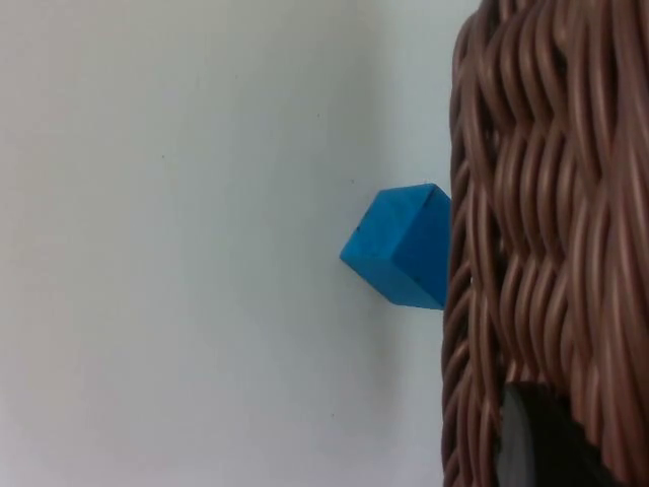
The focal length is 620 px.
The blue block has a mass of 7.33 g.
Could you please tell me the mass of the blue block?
It is 7.33 g.
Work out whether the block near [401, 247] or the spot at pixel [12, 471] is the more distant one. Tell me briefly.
It would be the block near [401, 247].
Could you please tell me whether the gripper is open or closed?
I'm sorry, I can't tell, because too little of the gripper is clearly visible.
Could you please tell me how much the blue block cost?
Sorry, I can't tell its price.
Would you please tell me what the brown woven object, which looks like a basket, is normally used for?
If it is a basket, it is normally used for holding or carrying things.
